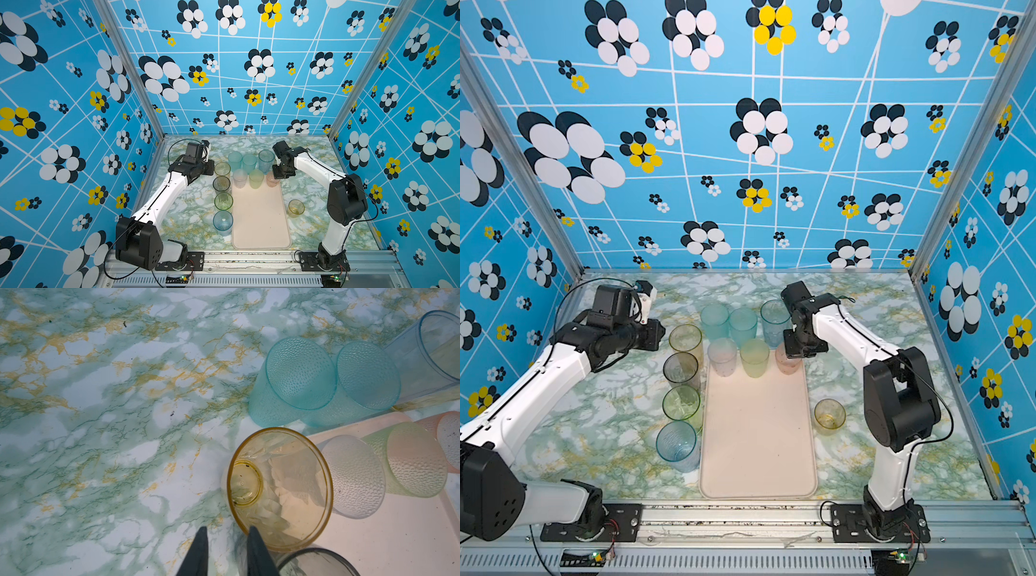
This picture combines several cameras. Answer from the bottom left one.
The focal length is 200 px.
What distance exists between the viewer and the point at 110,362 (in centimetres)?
28.6

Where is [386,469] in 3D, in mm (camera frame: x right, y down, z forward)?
(165, 37, 216)

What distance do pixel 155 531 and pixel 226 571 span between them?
4.00 inches

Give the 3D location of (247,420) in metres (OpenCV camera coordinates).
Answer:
(0.027, -0.018, 0.306)

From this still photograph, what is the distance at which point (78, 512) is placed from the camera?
24.3 centimetres

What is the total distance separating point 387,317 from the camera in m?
0.404

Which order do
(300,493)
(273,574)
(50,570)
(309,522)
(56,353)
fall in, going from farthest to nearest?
(56,353), (50,570), (300,493), (309,522), (273,574)

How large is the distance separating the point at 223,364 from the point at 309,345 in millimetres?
141

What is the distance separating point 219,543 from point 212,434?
0.444 feet

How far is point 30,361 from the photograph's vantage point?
0.267 meters

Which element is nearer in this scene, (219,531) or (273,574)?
(273,574)

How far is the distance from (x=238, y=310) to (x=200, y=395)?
16.7 centimetres

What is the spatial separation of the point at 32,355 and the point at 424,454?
19.99 inches

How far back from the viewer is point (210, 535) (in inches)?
10.38

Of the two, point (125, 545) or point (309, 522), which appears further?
point (125, 545)

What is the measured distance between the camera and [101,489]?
0.252 metres

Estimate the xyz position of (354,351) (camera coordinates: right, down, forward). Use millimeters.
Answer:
(141, -86, 226)

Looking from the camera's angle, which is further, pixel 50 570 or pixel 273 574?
pixel 50 570

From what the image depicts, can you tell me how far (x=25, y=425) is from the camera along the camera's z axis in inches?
9.87

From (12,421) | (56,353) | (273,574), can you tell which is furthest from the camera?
(56,353)

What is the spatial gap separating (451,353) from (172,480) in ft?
1.243

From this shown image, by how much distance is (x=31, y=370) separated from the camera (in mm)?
264

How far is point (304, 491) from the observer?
0.606ft
